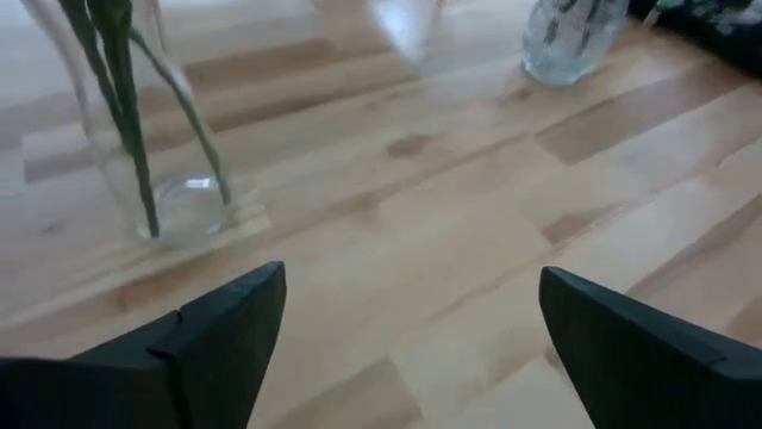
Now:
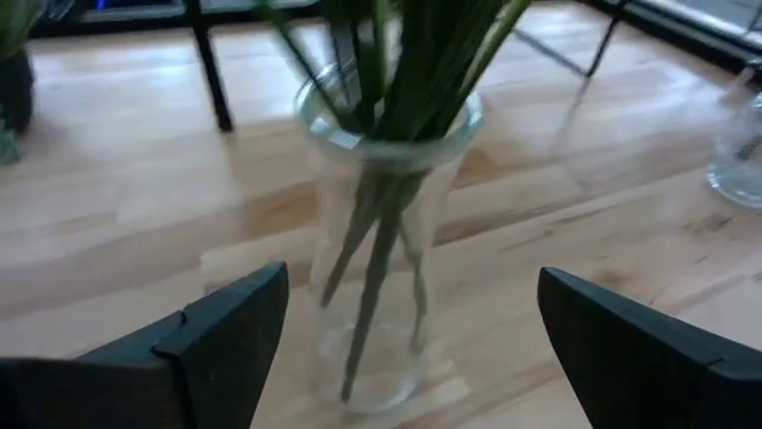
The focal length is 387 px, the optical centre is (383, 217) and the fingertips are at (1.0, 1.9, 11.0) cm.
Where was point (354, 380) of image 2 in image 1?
[158, 223]
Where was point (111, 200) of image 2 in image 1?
out of view
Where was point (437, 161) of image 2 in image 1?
out of view
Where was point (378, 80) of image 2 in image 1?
out of view
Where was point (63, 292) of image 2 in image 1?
out of view
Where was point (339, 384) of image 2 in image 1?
[146, 226]
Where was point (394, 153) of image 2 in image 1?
out of view
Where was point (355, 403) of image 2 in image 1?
[167, 239]
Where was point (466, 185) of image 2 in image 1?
[303, 69]
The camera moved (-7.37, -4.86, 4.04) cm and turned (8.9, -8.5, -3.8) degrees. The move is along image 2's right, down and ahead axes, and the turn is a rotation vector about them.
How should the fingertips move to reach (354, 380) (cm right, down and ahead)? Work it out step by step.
In image 1: (158, 223)
Lens distortion: small
Without the rotation = (158, 223) rotated by (-8.9, 8.5, 3.8) degrees = (225, 269)
Disparity in x = 225 - 354 = -129 px
Pixels from centre = 225 - 383 = -158 px
Depth = (focal length * move right - pixels from centre * move ahead) / disparity = (387 * (-7.37) - (-158) * 4.04) / (-129) = (-2852.19 - (-638.32)) / (-129) = -2213.87 / (-129) = 17.2 cm
Right of the camera = (x - centre x) * depth / focal length = (354 - 383) * 17.2 / 387 = -1.3 cm
Down from the camera = (y - centre y) * depth / focal length = (380 - 217) * 17.2 / 387 = 7.2 cm
From the fingertips = (right, down, depth) - fingertips = (-1.3, 7.2, 17.2) - (1.0, 1.9, 11.0) = (-2.3, 5.3, 6.2) cm
Between the fingers? no
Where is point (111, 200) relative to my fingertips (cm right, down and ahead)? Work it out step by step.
In image 1: out of view, so can't triangulate
Depth by eye ≈ 25.9 cm
Right of the camera ≈ -18.5 cm
Down from the camera ≈ -1.1 cm
From the fingertips = (right, down, depth) - fingertips = (-18.5, -1.1, 25.9) - (1.0, 1.9, 11.0) = (-19.5, -3.0, 14.9) cm
Between the fingers? no
